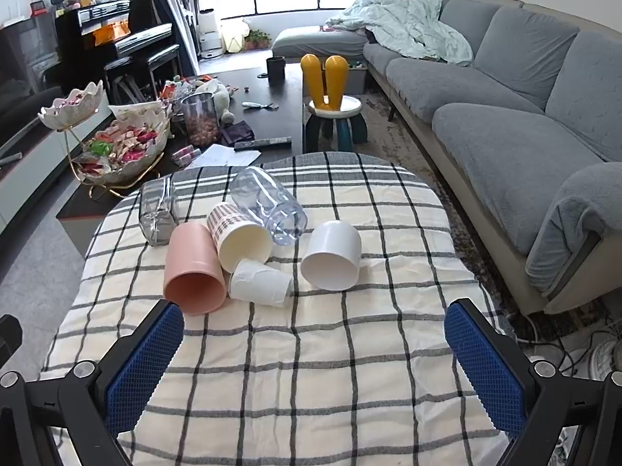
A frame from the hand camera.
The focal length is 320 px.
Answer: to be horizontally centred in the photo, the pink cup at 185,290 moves right.
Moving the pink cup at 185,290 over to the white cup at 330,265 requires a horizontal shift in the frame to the right.
